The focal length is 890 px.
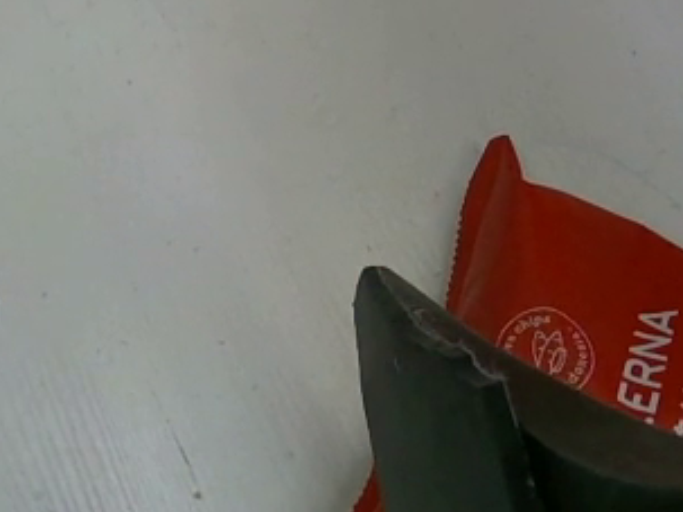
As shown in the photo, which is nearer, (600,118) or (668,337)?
(668,337)

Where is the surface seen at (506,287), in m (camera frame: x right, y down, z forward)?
(0.046, 0.008, 0.262)

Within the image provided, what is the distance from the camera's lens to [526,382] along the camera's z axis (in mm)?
99

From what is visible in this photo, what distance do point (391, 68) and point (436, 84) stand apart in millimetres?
18

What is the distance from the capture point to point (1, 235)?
319 mm

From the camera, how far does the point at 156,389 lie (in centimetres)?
31.1

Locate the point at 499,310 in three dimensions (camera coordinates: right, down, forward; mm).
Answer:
(43, 15, 259)

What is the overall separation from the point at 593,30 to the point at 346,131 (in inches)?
3.87

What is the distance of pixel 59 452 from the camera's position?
30.6 cm

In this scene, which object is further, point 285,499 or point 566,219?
point 285,499

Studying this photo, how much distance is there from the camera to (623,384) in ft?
0.793

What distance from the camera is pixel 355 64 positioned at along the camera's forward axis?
0.331m

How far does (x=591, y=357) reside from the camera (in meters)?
0.246

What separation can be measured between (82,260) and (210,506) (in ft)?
0.322

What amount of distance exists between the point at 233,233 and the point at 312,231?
1.12 inches

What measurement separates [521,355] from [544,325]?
0.033 feet

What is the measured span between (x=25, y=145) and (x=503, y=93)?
180 millimetres

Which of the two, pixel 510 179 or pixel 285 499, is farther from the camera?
pixel 285 499

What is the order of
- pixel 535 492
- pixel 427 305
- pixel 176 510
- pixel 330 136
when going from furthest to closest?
pixel 330 136 → pixel 176 510 → pixel 427 305 → pixel 535 492

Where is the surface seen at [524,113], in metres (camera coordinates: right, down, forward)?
(0.065, -0.052, 0.329)

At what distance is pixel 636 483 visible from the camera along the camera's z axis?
6.5cm

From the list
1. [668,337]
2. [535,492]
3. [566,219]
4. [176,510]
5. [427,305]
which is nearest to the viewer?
[535,492]

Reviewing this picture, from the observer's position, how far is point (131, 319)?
31.4 cm
